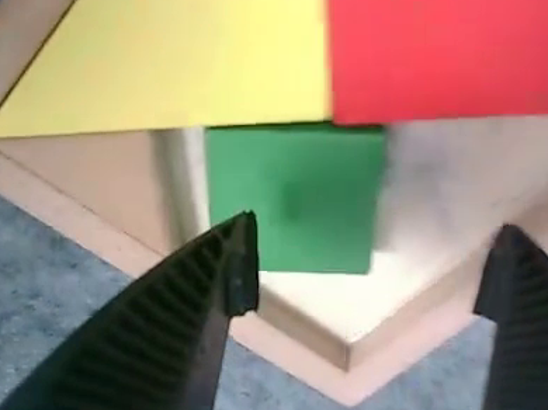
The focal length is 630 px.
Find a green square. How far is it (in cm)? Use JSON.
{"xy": [308, 179], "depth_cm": 12.9}
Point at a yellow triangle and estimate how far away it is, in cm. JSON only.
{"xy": [196, 27], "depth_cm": 11.5}
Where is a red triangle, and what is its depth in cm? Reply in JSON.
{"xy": [461, 16], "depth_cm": 11.3}
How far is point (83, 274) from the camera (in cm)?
15.6
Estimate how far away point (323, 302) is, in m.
0.157
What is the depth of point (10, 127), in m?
0.125
